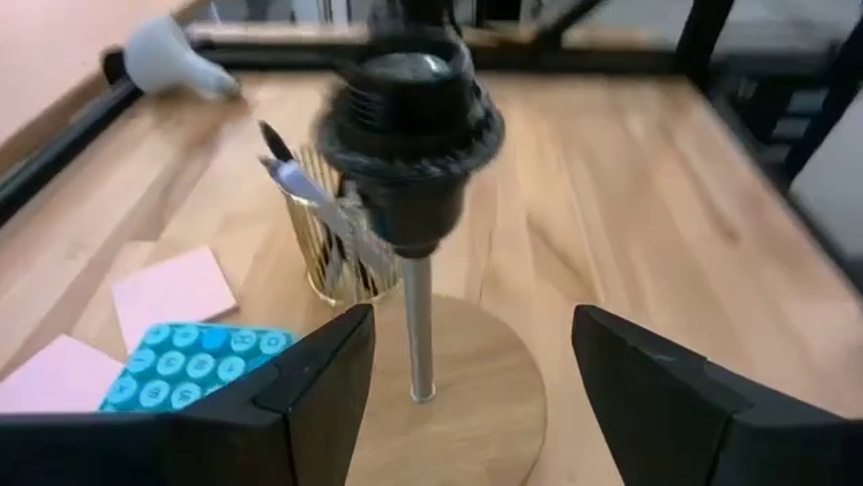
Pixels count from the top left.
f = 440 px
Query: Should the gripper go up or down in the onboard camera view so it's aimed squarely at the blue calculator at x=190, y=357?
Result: down
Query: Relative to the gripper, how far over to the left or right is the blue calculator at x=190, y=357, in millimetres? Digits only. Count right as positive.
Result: -163
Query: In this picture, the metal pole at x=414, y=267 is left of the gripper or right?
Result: left
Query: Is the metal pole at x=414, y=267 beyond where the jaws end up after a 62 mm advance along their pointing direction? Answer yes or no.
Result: No.
